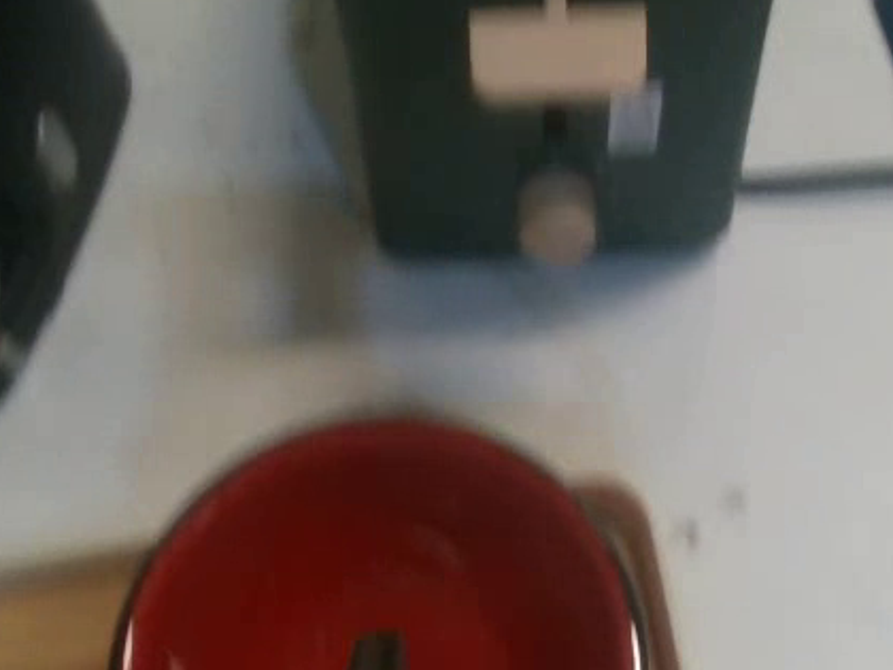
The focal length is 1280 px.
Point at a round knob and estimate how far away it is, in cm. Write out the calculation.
Location: (555, 196)
Edges: (558, 169), (558, 264)
Apparent size = 264 - 169 = 95 px
True size ≈ 3.5 cm
Distance = focal length · true size / apparent size = 1280 · 3.5 / 95 = 47.2 cm
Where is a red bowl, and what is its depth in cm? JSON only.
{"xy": [417, 530], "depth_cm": 42.0}
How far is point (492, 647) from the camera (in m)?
0.42
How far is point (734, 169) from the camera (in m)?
0.45
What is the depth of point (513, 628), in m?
0.41
